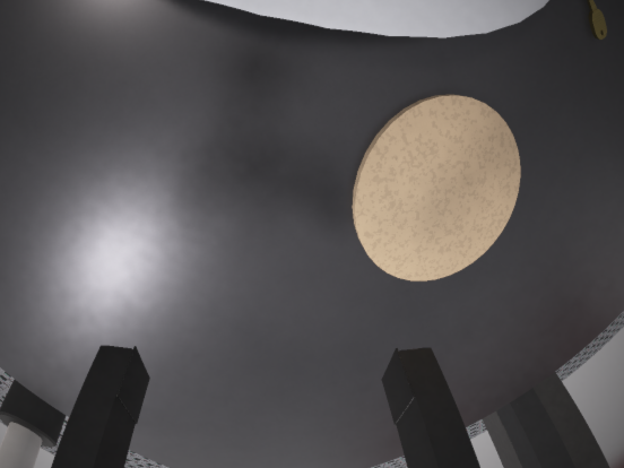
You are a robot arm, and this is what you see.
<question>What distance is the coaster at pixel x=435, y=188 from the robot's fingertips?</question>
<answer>111 mm.</answer>
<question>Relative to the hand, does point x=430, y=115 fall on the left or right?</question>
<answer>Right.</answer>
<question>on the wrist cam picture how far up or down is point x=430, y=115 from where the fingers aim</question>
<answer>Up by 82 mm.</answer>
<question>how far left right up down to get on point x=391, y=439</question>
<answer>Right by 145 mm and down by 264 mm.</answer>
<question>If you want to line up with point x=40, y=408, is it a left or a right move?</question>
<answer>Left.</answer>
